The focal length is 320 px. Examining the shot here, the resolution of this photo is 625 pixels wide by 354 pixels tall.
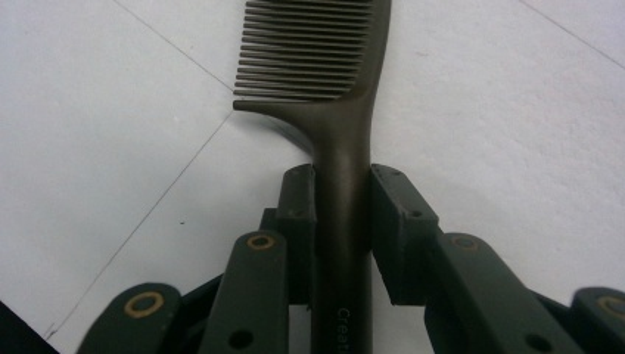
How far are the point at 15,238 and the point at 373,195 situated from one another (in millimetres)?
129

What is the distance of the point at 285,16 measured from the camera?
0.10m

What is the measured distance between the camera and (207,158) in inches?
4.59

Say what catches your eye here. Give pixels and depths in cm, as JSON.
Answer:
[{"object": "comb", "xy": [325, 59], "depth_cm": 9.2}]

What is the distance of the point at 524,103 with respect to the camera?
0.12 meters

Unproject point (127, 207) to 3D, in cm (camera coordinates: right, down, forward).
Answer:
(-6.7, 1.1, 11.6)

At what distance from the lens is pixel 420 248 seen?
0.231ft

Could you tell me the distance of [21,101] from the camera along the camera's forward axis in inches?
4.76

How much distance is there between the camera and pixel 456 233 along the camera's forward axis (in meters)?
0.07

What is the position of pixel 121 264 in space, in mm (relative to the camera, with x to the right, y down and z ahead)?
(-68, 32, 114)

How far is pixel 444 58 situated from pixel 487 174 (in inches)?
1.78

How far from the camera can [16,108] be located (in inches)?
4.75

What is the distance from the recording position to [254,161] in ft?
0.38

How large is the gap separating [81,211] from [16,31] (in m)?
0.07

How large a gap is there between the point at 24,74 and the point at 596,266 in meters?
0.22
